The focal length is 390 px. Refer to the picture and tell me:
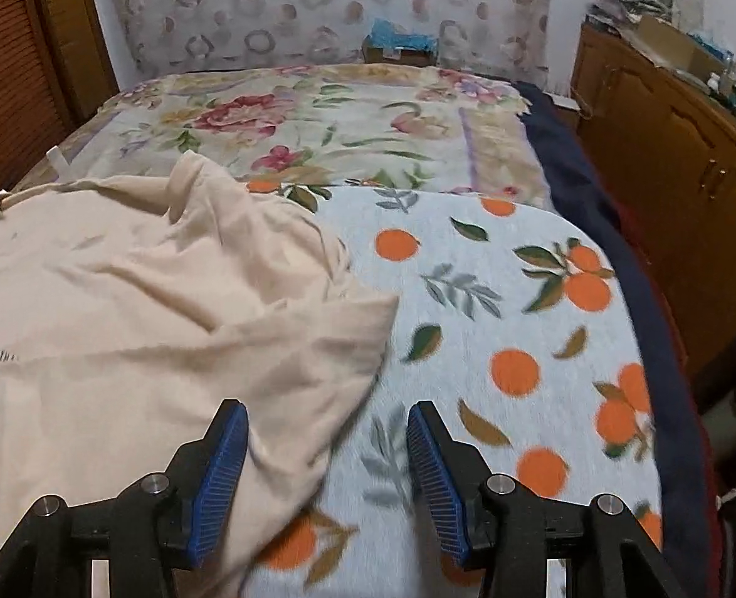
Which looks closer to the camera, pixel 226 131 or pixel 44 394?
pixel 44 394

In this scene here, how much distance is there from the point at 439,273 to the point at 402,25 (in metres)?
1.799

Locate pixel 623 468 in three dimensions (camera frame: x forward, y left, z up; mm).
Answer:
(102, -89, -56)

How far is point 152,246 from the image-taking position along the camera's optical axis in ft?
0.529

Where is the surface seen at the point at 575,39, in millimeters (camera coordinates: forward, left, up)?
(1367, -1042, 1254)

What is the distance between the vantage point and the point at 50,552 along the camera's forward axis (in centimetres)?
4.3

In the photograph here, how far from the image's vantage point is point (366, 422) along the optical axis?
11.5 centimetres

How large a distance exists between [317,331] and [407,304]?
3.7 cm

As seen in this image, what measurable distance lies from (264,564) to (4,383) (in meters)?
0.141

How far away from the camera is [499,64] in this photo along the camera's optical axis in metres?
1.512

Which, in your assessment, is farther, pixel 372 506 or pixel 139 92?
pixel 139 92

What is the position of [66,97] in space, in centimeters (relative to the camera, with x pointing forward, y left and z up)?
(85.2, 95.8, 68.2)

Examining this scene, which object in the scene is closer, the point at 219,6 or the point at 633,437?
the point at 633,437

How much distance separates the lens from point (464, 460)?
8.6 centimetres

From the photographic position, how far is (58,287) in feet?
0.483

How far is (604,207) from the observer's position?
0.621 meters

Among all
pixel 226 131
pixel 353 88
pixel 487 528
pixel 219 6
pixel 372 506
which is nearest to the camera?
pixel 487 528

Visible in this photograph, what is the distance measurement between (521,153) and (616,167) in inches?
36.39

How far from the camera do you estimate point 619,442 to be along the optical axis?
108 millimetres

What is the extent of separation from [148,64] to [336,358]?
225.3cm

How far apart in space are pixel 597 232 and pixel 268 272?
62.1 centimetres

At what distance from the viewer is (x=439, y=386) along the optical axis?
0.122 metres

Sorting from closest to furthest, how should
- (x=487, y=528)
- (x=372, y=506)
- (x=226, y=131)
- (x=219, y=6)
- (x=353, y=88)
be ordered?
(x=487, y=528) < (x=372, y=506) < (x=226, y=131) < (x=353, y=88) < (x=219, y=6)
